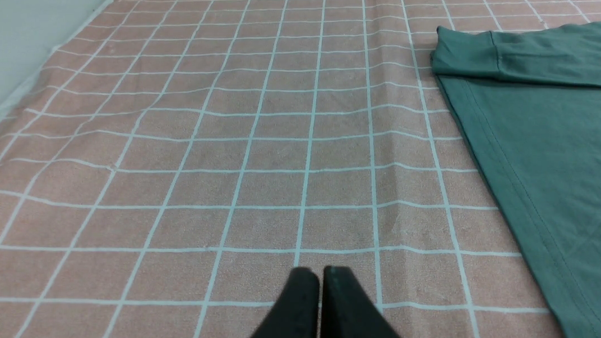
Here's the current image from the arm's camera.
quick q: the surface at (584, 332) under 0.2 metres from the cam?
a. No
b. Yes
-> a. No
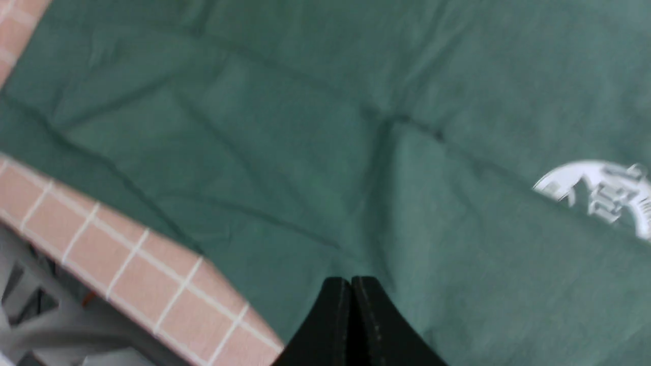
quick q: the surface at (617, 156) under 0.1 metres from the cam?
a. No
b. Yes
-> a. No
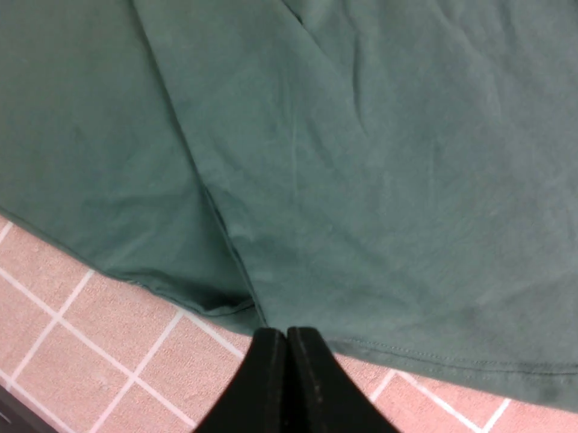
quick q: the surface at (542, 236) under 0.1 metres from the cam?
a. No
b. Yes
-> a. No
